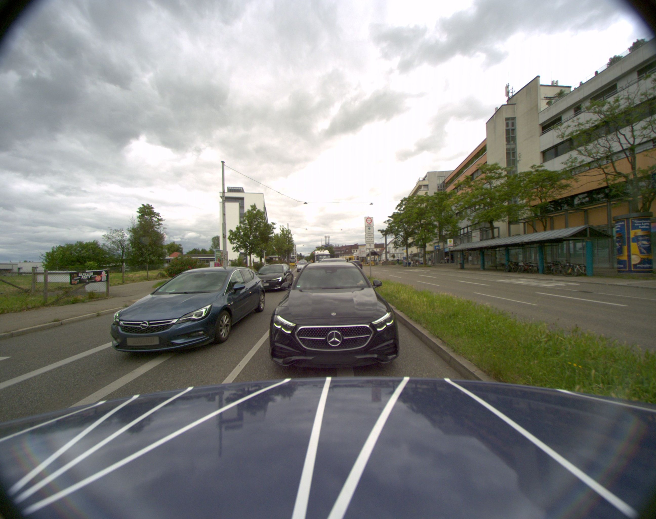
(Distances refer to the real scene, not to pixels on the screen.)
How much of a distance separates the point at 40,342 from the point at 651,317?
16.2 metres

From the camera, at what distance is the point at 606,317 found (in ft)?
22.1

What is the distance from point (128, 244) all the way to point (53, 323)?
162 ft

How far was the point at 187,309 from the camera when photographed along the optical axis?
4104mm

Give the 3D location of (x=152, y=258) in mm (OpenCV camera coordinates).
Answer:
(-36292, -685, 47335)

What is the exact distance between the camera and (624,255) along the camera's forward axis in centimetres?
1514

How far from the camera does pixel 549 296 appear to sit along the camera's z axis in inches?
418

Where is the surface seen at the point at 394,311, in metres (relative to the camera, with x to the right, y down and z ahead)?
(1.84, 1.40, 6.54)

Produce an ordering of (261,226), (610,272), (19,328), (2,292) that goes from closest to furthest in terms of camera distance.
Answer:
(19,328) < (2,292) < (610,272) < (261,226)

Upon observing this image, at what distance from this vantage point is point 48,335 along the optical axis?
589 cm

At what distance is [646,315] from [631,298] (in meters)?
4.80

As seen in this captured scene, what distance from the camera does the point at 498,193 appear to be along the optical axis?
27.8 meters

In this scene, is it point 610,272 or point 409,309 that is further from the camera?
point 610,272

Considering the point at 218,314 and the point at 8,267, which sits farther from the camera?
the point at 8,267

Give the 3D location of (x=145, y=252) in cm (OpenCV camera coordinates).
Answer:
(-3713, -193, 4655)

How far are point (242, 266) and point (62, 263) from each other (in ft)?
112

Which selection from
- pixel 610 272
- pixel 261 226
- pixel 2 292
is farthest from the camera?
pixel 261 226

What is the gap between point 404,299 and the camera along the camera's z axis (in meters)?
6.79

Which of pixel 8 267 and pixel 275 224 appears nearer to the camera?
pixel 275 224

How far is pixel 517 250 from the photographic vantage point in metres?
27.1

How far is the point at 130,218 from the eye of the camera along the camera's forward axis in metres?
47.0

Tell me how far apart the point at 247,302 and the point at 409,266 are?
3943 centimetres

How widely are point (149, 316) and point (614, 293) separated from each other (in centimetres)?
1844
